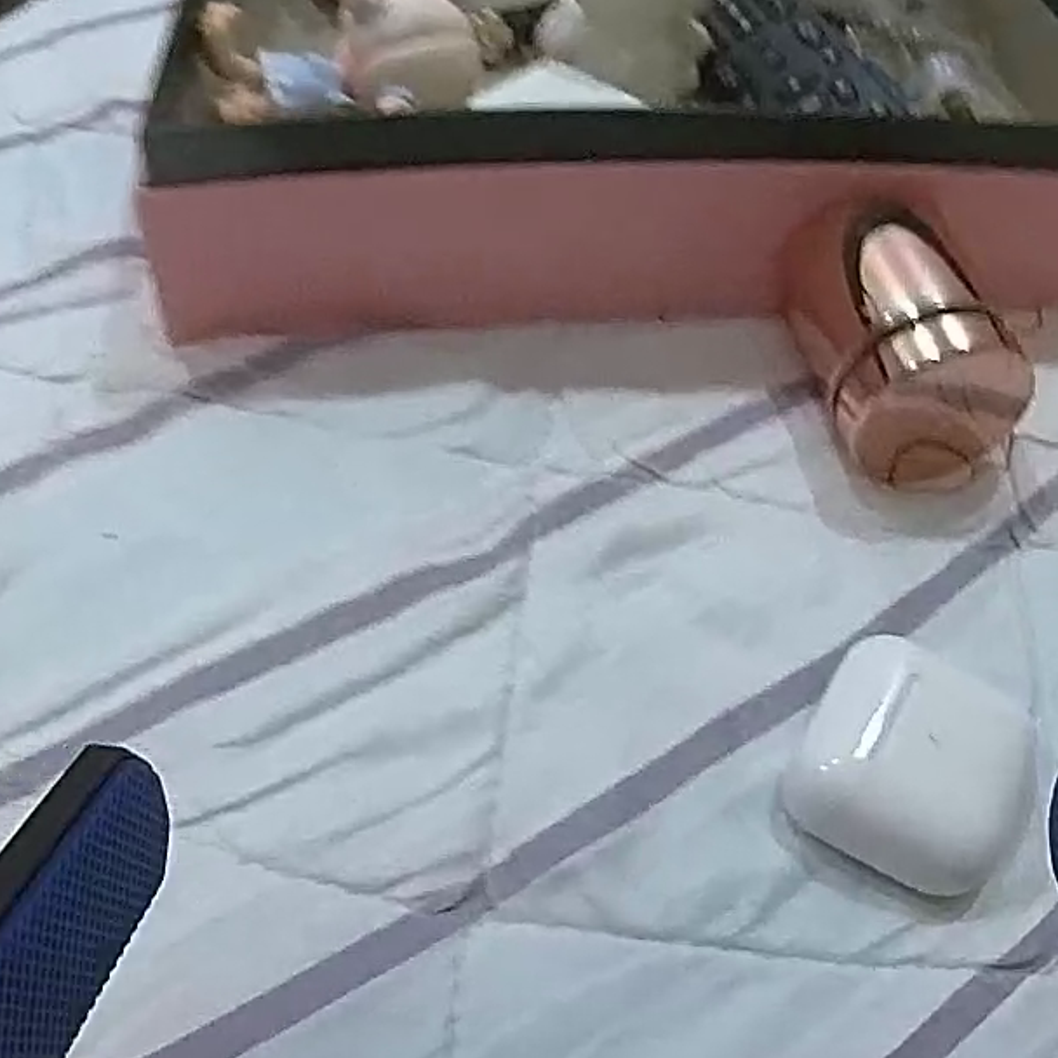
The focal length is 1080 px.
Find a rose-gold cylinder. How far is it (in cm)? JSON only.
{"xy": [919, 364], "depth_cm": 21.9}
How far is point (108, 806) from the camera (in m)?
0.095
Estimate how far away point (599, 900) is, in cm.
17.1
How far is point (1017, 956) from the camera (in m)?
0.168
